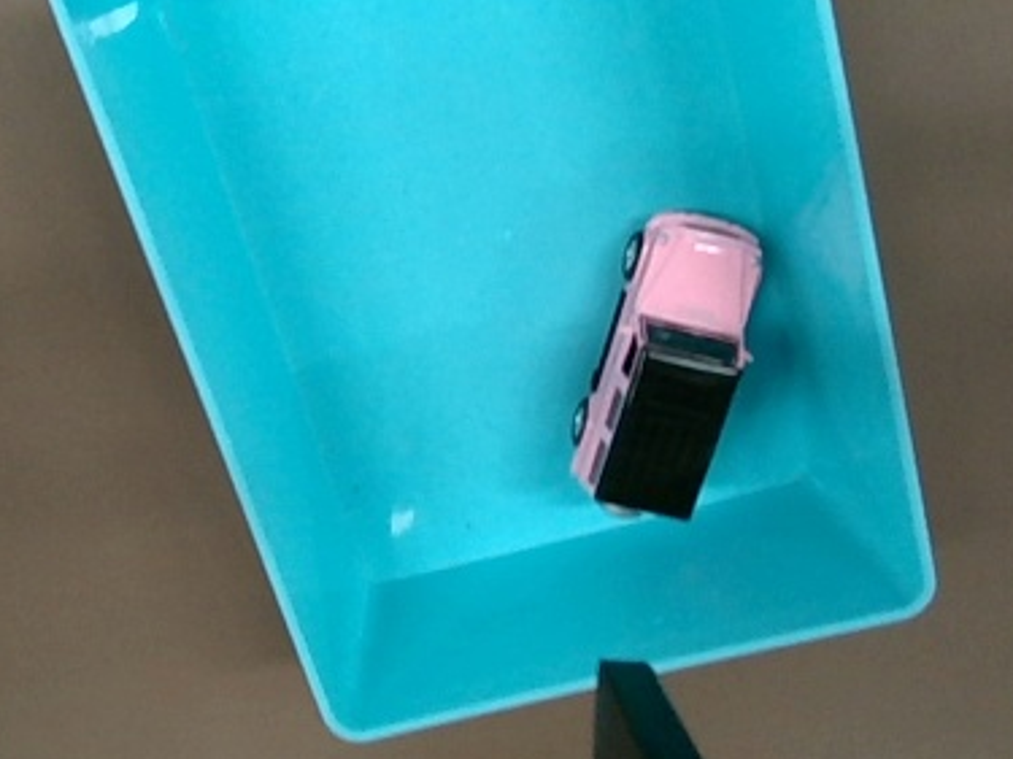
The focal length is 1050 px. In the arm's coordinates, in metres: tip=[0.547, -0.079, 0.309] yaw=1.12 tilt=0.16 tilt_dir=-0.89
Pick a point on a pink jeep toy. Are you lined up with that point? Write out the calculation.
Pink jeep toy: pixel (646, 422)
Going straight down, the gripper lands at: (385, 253)
Gap right in the image ≈ 0.108 m
Gap up in the image ≈ -0.058 m
Image right, in the arm's axes = (cos(yaw), sin(yaw)) = (cos(1.12), sin(1.12)) = (0.436, 0.900)
Image up, in the arm's axes = (-sin(yaw), cos(yaw)) = (-0.900, 0.436)
Move = gap right · image right + gap up · image up = 0.108 · (0.436, 0.900) + (-0.058) · (-0.900, 0.436) = (0.099, 0.072) m
Goal = tip + move = (0.547, -0.079) + (0.099, 0.072) = (0.646, -0.007) m
Distance to move = √(0.099² + 0.072²) = 0.122 m
Lined up (within 0.02 m)? 0.122 ≥ 0.02, so no
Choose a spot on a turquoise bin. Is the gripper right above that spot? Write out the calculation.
Turquoise bin: pixel (401, 71)
Going straight down, the gripper lands at: (385, 253)
Gap right in the image ≈ 0.007 m
Gap up in the image ≈ 0.079 m
Image right, in the arm's axes = (cos(yaw), sin(yaw)) = (cos(1.12), sin(1.12)) = (0.436, 0.900)
Image up, in the arm's axes = (-sin(yaw), cos(yaw)) = (-0.900, 0.436)
Move = gap right · image right + gap up · image up = 0.007 · (0.436, 0.900) + 0.079 · (-0.900, 0.436) = (-0.068, 0.041) m
Goal = tip + move = (0.547, -0.079) + (-0.068, 0.041) = (0.479, -0.038) m
Distance to move = √((-0.068)² + 0.041²) = 0.079 m
Lined up (within 0.02 m)? 0.079 ≥ 0.02, so no
